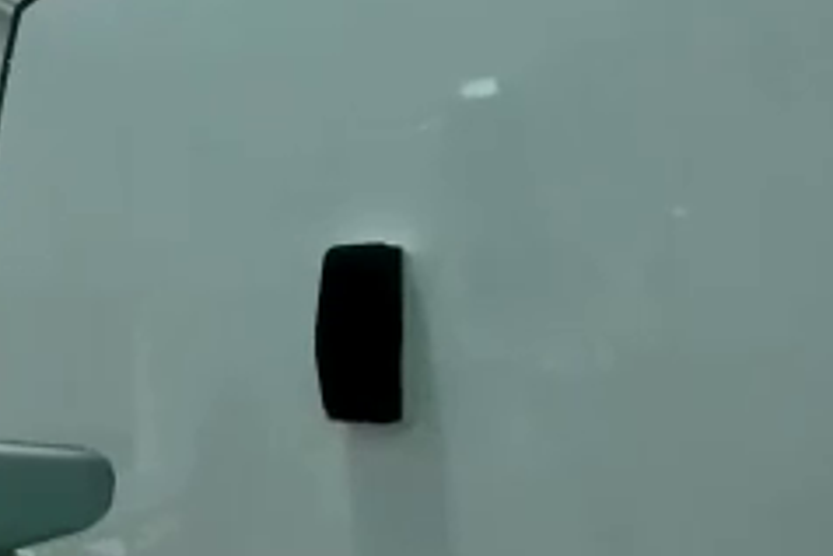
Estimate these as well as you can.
To grasp the eraser near (x=358, y=330), the gripper must open about 2.1 in.
Measured end to end, the eraser near (x=358, y=330) is approximately 4.4 in.
